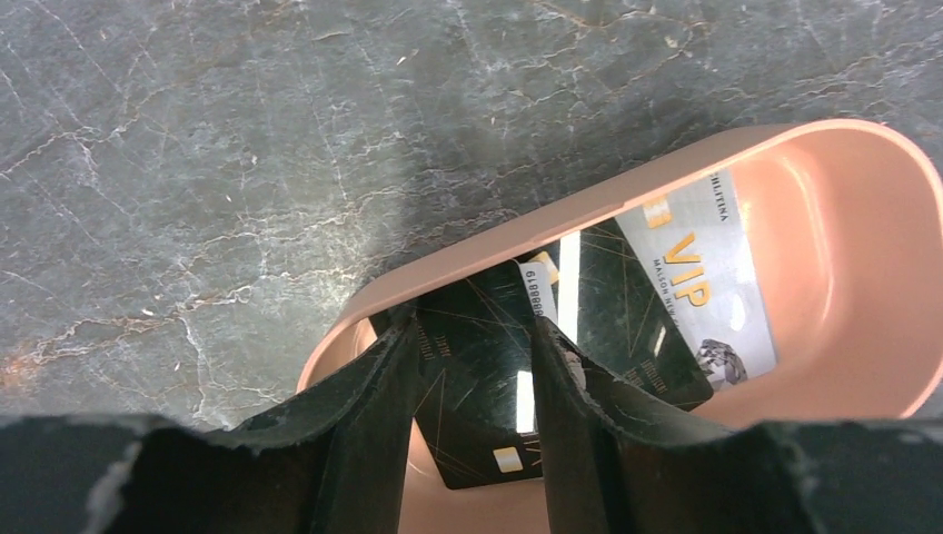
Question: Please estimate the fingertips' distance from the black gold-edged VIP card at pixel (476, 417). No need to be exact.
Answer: About 4 cm

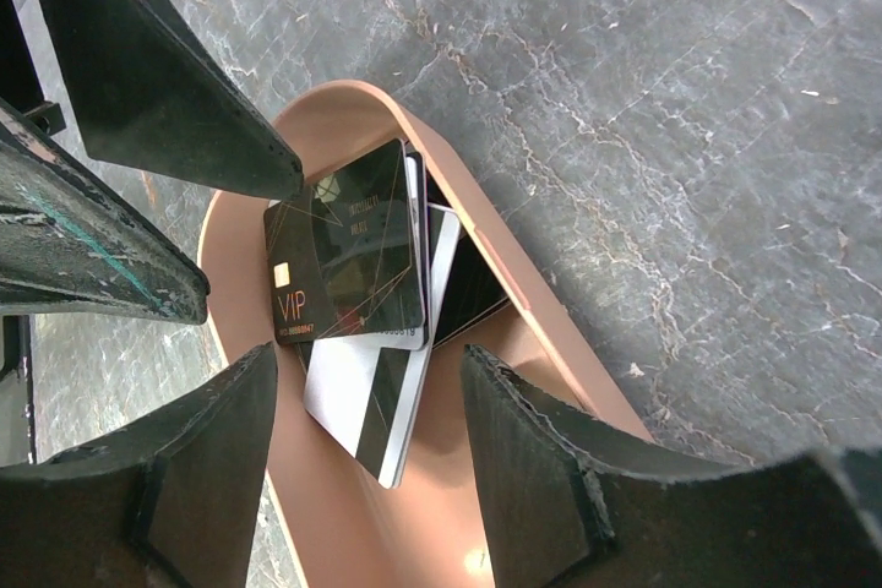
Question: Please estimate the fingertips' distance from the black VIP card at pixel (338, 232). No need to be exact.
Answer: About 5 cm

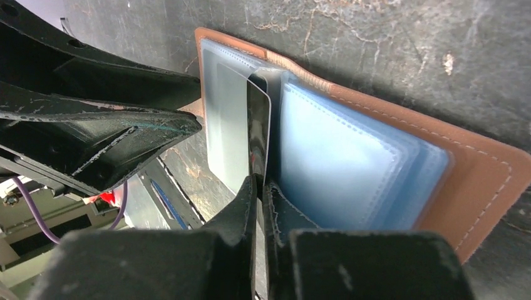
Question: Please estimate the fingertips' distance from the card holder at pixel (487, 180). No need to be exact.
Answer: About 10 cm

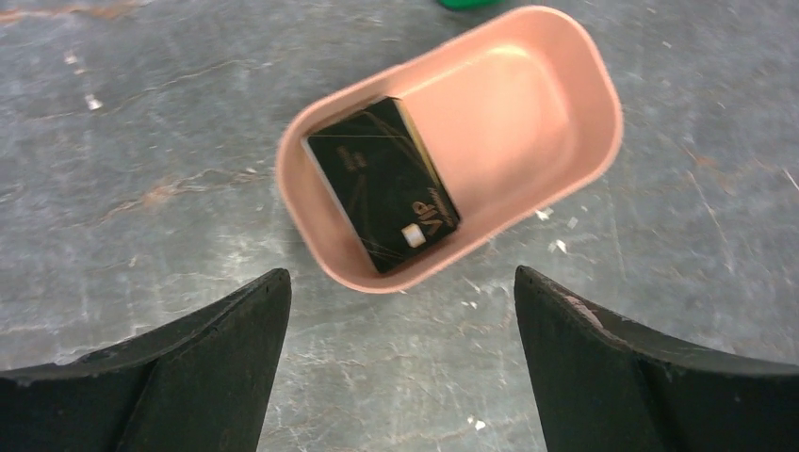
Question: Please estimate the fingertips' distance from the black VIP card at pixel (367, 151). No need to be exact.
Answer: About 10 cm

